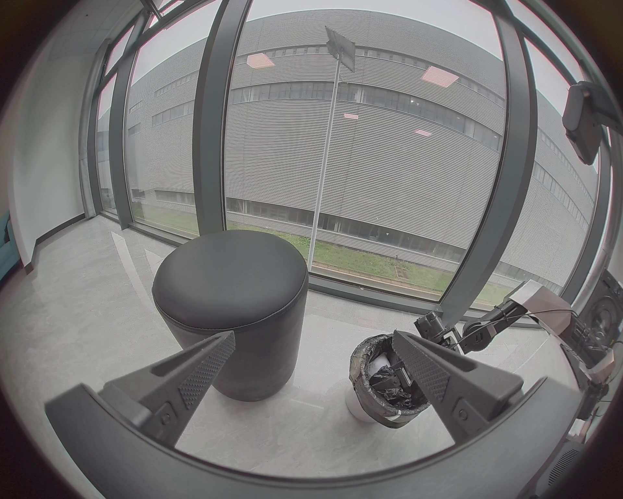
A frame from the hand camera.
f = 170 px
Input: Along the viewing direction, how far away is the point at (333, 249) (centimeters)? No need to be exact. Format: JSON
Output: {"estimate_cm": 89}
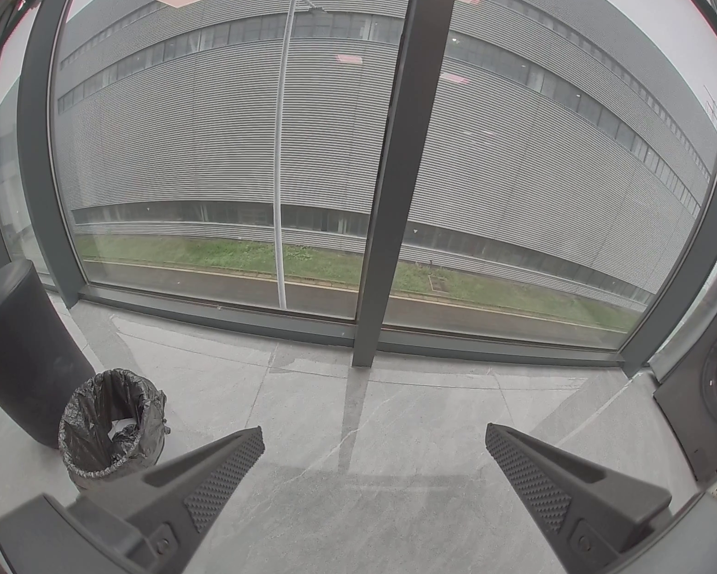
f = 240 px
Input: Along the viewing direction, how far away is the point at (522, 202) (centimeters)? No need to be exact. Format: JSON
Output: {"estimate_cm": 59}
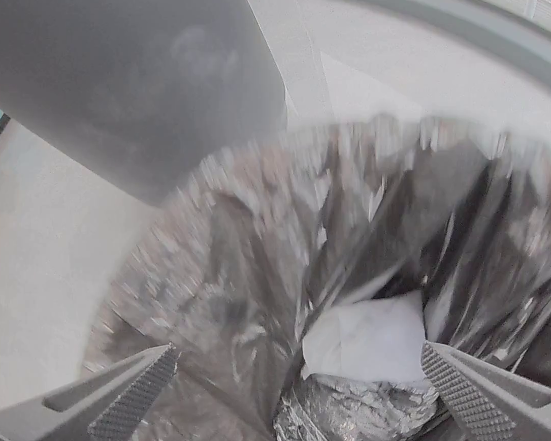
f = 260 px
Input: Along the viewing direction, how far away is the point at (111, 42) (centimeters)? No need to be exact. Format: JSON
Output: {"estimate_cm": 16}
